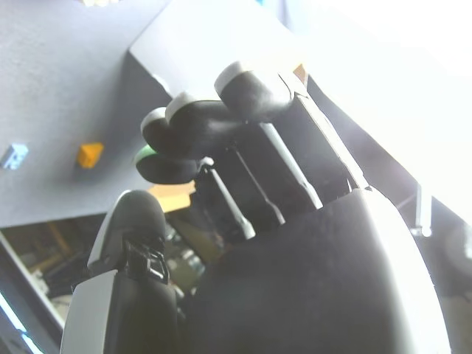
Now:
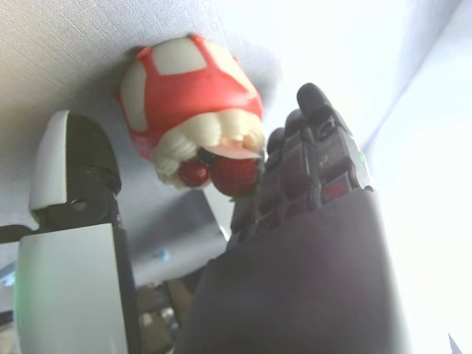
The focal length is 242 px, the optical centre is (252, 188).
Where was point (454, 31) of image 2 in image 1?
out of view
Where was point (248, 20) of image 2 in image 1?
out of view
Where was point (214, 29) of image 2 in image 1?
out of view
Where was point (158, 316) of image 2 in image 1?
[182, 261]
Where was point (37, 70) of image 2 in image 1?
out of view
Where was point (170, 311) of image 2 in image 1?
[192, 254]
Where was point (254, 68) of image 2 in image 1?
out of view
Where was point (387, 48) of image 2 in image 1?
out of view
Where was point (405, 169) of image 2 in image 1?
[318, 14]
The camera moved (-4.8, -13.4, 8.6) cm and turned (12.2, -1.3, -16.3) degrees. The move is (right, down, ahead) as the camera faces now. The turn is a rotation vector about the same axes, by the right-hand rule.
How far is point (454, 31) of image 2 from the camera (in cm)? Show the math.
In image 1: out of view, so can't triangulate
Depth ≈ 19.7 cm
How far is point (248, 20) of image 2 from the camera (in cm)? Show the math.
In image 1: out of view, so can't triangulate
Depth ≈ 11.6 cm
